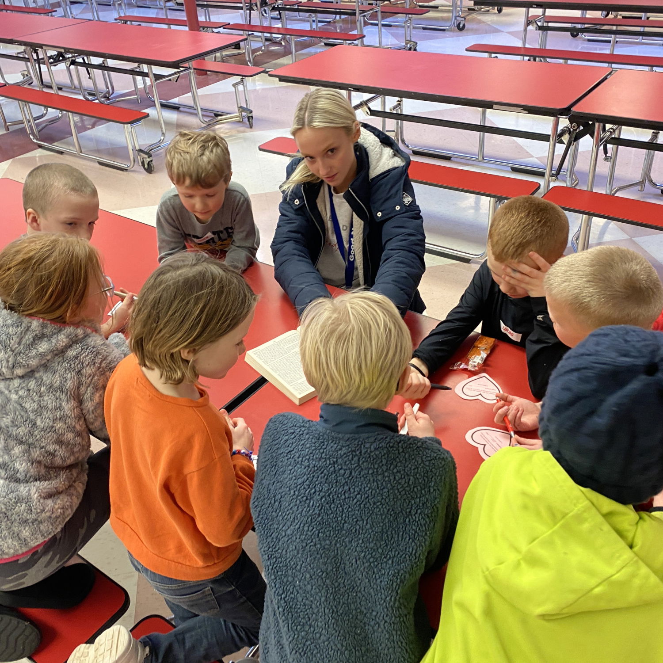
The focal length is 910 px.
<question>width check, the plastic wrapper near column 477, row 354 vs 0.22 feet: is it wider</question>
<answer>No.</answer>
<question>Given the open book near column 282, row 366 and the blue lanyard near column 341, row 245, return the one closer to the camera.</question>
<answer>It looks like the open book is nearer.</answer>
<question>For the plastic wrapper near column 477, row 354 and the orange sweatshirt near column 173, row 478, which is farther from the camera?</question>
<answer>Probably the plastic wrapper.</answer>
